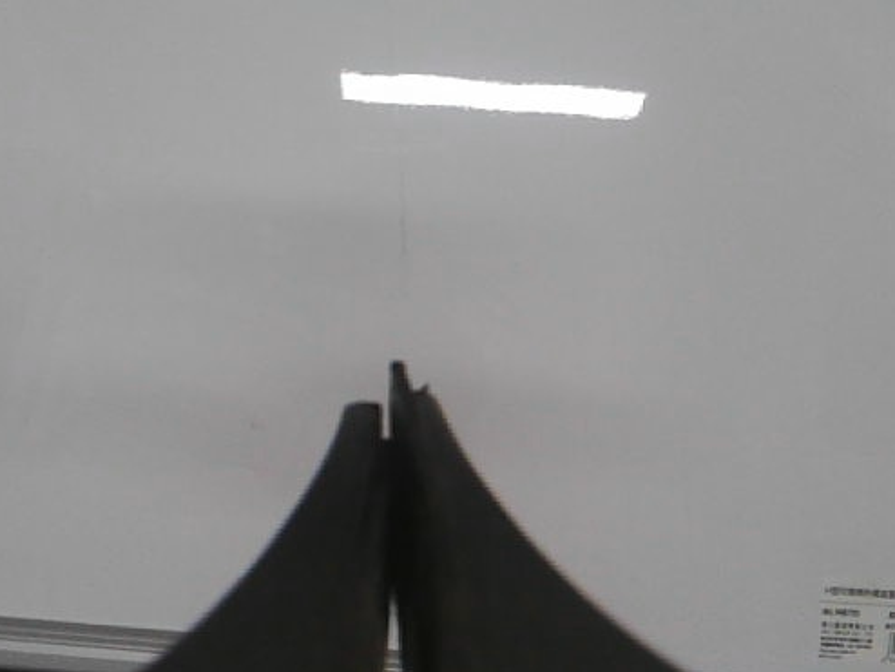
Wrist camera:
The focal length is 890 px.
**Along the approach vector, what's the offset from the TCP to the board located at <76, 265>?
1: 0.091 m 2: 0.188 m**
2

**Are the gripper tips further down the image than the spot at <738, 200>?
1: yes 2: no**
1

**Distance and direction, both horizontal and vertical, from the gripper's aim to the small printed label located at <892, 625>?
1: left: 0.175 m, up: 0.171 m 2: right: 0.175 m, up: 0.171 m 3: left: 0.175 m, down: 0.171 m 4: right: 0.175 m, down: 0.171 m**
4

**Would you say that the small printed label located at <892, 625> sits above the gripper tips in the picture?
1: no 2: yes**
1

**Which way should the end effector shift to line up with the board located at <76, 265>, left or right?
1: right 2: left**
2

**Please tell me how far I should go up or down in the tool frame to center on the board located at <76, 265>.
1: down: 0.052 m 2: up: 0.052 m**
1

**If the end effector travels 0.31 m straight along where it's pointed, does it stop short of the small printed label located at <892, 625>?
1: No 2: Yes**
1

